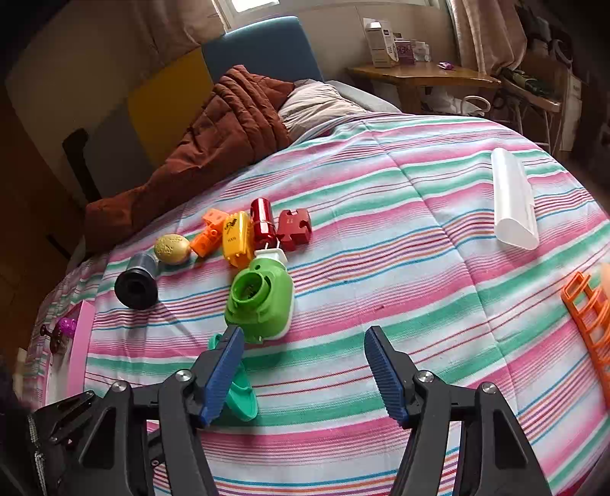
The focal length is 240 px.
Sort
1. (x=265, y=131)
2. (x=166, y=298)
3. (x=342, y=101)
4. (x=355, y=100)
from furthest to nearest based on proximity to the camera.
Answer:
(x=355, y=100) → (x=342, y=101) → (x=265, y=131) → (x=166, y=298)

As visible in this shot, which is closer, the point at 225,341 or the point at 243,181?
the point at 225,341

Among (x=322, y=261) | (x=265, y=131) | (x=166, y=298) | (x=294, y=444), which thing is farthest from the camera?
(x=265, y=131)

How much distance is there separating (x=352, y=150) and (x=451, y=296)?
9.54 inches

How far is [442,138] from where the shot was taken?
277mm

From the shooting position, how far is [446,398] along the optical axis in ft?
0.196

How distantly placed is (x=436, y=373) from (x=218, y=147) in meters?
0.430

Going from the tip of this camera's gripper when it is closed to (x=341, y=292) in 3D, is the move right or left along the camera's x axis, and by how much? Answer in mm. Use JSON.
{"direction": "right", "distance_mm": 30}

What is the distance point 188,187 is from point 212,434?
364mm

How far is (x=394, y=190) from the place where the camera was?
239mm

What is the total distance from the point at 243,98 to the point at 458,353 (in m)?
0.518

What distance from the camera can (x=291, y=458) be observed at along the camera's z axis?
0.118 m

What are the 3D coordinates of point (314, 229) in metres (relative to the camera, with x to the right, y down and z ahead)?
(0.011, -0.039, 0.238)

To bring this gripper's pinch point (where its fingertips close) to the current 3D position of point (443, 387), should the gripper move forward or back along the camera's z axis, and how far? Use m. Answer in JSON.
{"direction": "back", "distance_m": 0.064}

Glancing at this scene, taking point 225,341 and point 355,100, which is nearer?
point 225,341

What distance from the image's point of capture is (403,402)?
0.217ft

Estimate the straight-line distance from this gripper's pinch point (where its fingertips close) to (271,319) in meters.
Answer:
0.036

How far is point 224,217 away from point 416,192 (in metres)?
0.224

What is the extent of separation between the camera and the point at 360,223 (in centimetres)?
22.5

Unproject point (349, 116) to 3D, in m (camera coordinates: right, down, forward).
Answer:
(0.085, -0.279, 0.366)

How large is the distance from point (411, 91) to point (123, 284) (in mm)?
863

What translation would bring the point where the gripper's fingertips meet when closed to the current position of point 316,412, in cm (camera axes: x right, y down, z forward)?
(0.8, 6.1, 0.7)

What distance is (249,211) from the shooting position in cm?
28.5

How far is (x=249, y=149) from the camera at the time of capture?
0.359 meters

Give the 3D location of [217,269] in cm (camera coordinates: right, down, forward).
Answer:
(-9.4, 0.3, 24.6)

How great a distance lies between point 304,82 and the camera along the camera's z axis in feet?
2.014

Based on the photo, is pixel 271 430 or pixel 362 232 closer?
pixel 271 430
